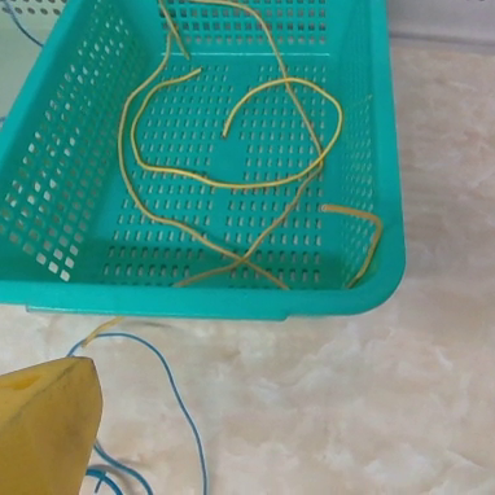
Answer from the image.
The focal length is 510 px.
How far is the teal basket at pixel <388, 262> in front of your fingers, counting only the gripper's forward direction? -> 16.1 centimeters from the fingertips.
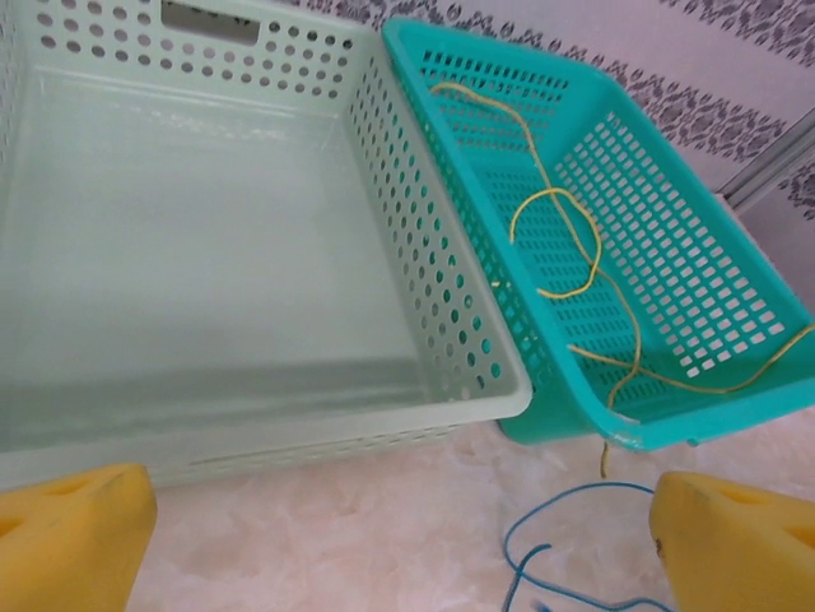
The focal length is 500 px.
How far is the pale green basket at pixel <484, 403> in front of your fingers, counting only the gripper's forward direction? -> 12.0 centimeters from the fingertips.
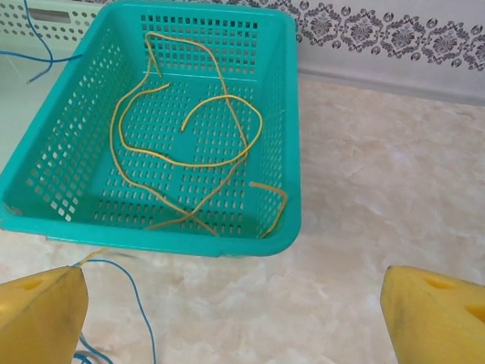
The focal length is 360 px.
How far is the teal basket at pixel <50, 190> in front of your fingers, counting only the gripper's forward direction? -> 23.7 centimeters from the fingertips.
